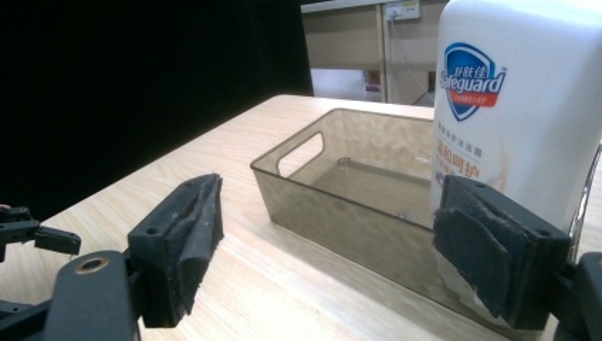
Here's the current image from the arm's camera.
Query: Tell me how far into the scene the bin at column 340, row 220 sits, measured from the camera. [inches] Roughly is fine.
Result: 10 in
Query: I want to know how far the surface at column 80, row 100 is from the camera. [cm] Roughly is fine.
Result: 109 cm
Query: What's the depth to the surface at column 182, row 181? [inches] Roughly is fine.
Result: 19 in
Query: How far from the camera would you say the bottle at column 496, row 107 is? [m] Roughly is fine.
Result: 0.15 m
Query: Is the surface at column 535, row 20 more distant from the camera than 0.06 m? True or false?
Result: true
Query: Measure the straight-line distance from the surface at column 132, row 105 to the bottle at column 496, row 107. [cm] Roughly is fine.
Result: 134 cm
